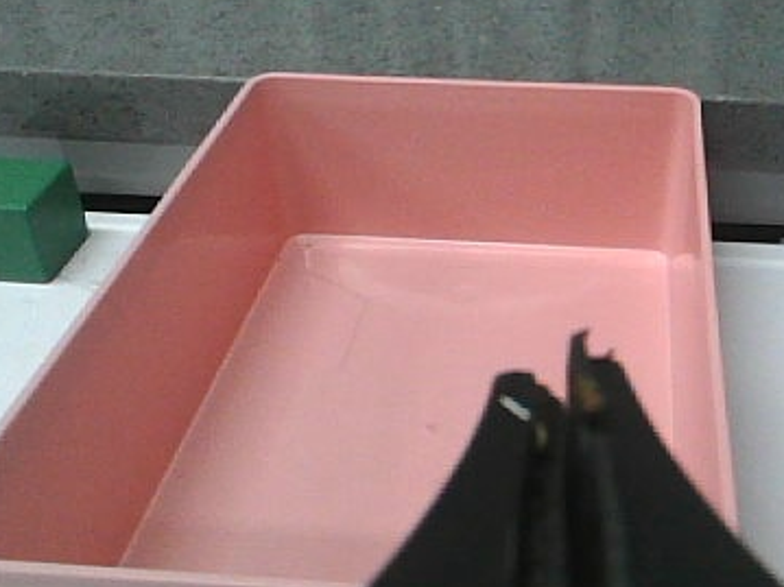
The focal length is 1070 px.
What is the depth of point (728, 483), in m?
0.334
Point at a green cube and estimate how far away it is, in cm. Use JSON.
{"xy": [16, 223], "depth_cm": 56.9}
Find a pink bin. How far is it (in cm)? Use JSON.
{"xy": [239, 430], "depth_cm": 48.6}
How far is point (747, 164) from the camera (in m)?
0.600
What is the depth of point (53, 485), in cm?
37.9
